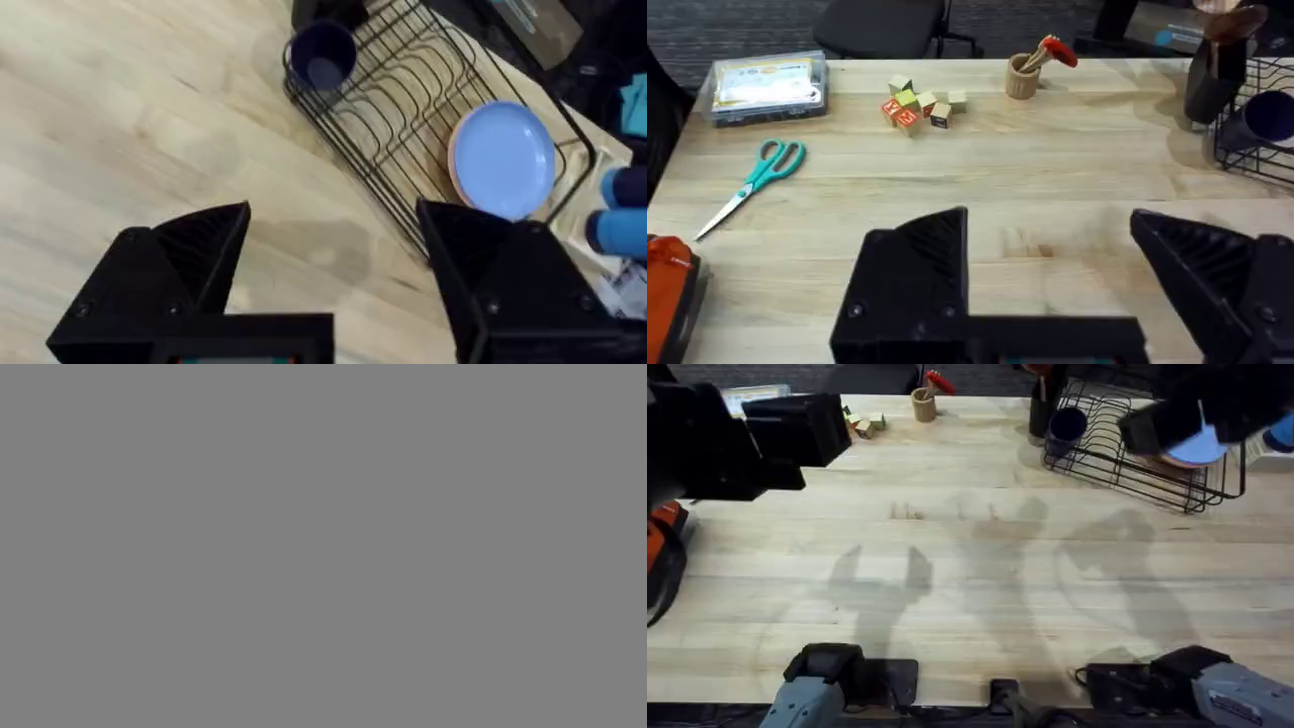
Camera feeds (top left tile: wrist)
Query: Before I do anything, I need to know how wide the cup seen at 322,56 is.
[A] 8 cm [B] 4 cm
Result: [A] 8 cm
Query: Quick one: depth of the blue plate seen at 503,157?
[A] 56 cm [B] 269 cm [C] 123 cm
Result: [A] 56 cm
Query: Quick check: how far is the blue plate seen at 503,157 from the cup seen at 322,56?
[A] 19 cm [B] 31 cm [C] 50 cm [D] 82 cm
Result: [B] 31 cm
